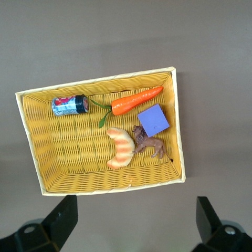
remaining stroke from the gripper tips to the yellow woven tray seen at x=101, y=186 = 36.8 centimeters.
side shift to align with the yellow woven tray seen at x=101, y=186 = Left by 12.3 centimeters.
